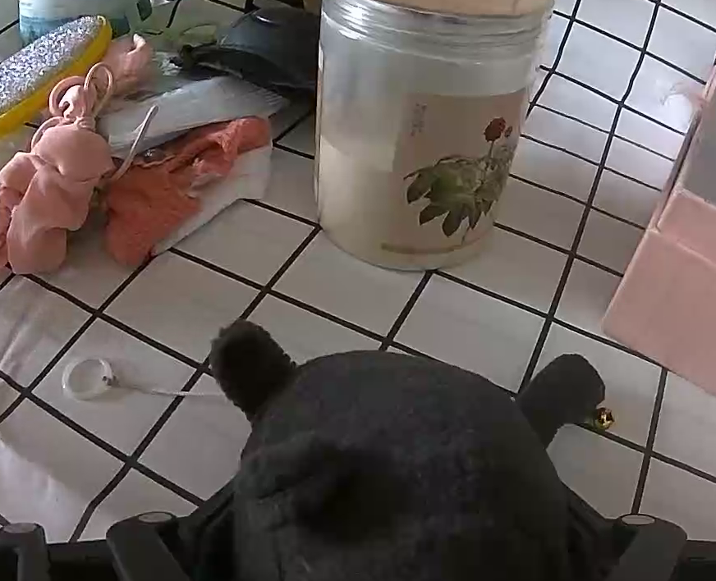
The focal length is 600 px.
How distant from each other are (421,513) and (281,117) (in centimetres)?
23.5

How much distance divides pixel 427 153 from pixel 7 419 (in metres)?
0.159

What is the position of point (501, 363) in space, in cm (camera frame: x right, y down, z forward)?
(4.8, 2.4, 20.1)

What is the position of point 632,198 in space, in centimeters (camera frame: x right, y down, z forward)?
(13.2, -4.7, 27.4)

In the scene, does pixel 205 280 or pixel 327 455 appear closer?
pixel 327 455

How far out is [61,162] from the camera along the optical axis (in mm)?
195

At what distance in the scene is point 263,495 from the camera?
3.73 inches

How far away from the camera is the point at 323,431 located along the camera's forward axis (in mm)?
100

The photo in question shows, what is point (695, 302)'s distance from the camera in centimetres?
18.0

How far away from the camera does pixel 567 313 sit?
219 millimetres

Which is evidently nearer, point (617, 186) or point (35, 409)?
point (35, 409)

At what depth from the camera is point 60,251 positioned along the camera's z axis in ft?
0.672

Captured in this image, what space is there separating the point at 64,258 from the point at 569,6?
30.9 centimetres

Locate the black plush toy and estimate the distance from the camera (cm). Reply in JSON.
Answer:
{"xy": [397, 495], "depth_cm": 9.0}

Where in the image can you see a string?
(88, 377)

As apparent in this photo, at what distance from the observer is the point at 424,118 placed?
0.179 metres

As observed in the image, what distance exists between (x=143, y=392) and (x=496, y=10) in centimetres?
15.7

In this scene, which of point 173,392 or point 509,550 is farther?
point 173,392

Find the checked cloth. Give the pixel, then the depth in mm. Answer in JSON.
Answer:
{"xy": [306, 298], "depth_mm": 216}

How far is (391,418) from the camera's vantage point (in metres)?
0.100
